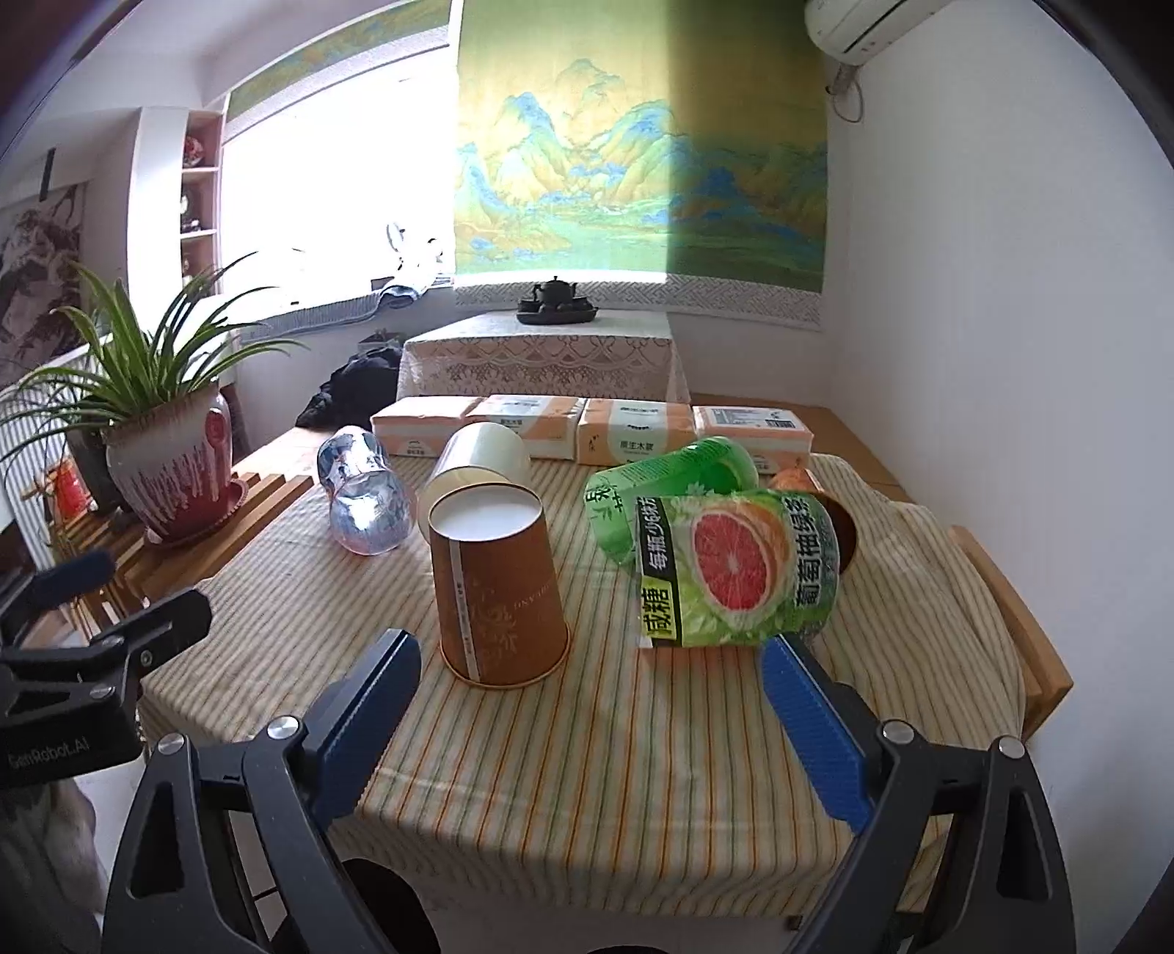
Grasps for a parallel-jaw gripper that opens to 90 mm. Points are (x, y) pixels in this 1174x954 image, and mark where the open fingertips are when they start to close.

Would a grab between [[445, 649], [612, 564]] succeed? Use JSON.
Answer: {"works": false, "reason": "slips"}

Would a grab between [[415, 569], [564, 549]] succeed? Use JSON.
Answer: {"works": true}

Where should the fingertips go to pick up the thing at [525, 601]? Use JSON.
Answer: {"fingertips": [[413, 580], [572, 558]]}

